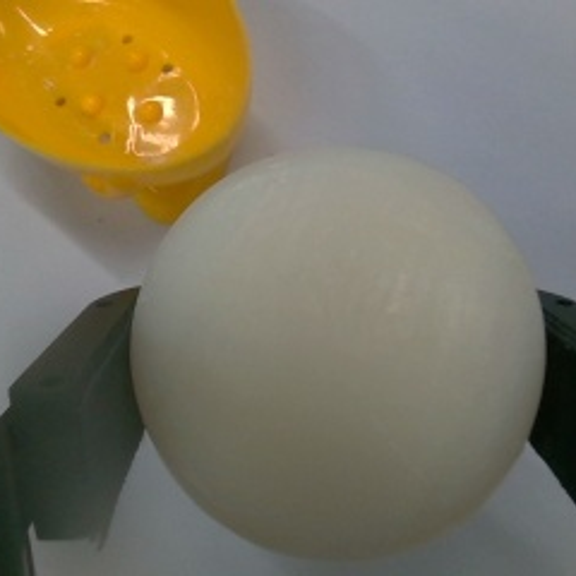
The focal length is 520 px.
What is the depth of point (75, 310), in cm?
18.4
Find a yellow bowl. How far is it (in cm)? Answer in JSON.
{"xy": [109, 80], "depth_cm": 16.5}
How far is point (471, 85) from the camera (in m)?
0.181
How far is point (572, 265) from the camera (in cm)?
16.1
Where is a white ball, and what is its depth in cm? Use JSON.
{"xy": [337, 337], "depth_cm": 6.4}
